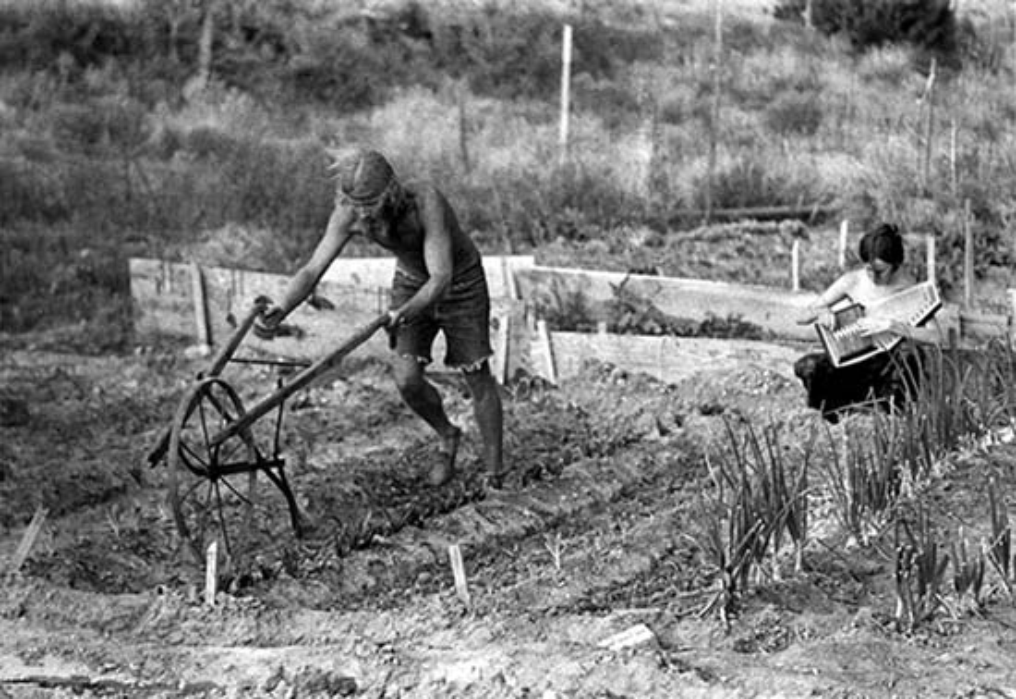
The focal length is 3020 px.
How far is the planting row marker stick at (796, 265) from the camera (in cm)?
1801.0
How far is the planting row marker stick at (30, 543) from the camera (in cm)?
1023.5
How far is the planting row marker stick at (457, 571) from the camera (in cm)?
945.9
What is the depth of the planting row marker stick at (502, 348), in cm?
1581.3
